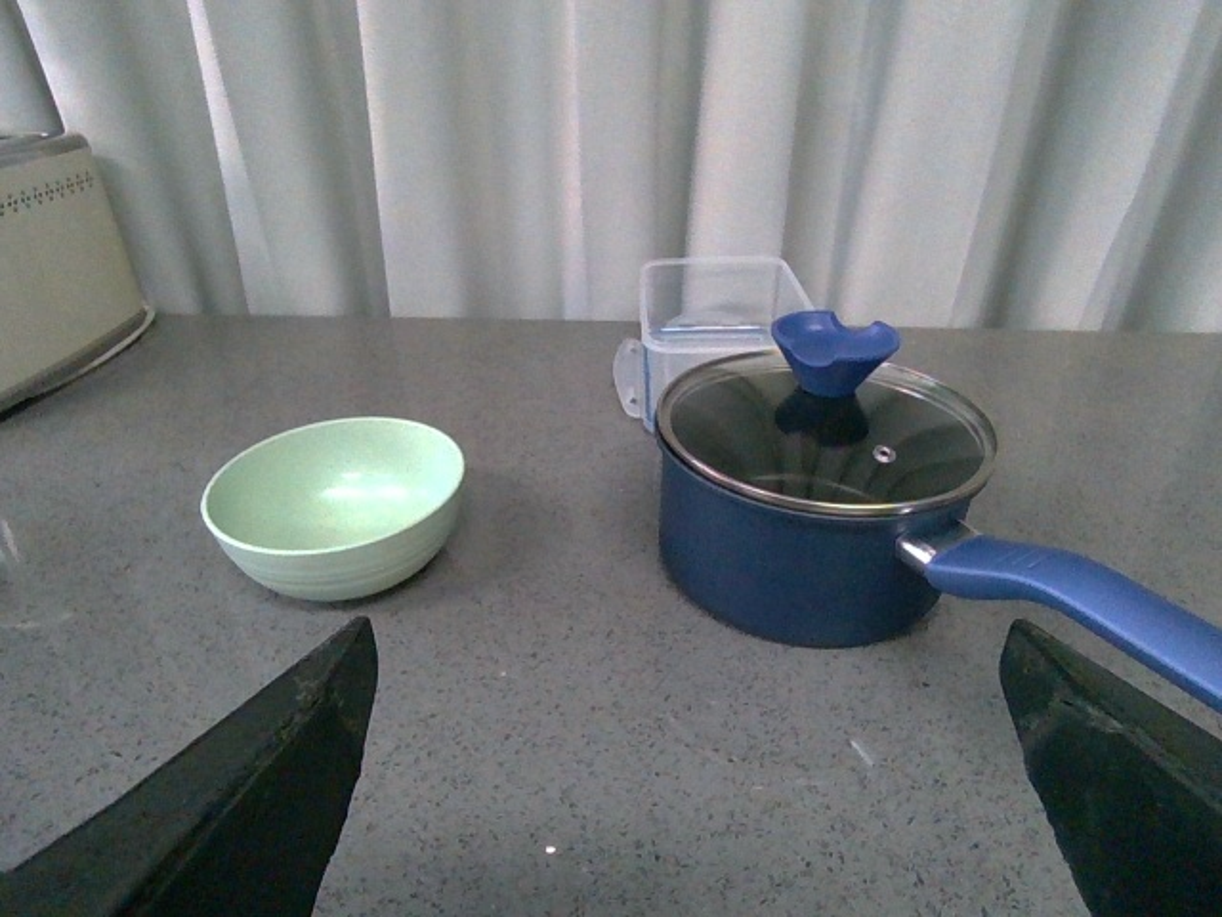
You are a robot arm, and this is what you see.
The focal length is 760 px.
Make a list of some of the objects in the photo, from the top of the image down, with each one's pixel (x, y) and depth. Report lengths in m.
white curtain: [948, 163]; 0.660 m
beige appliance: [71, 298]; 0.631 m
clear plastic container: [694, 312]; 0.732 m
light green bowl: [338, 509]; 0.455 m
blue pot: [793, 516]; 0.314 m

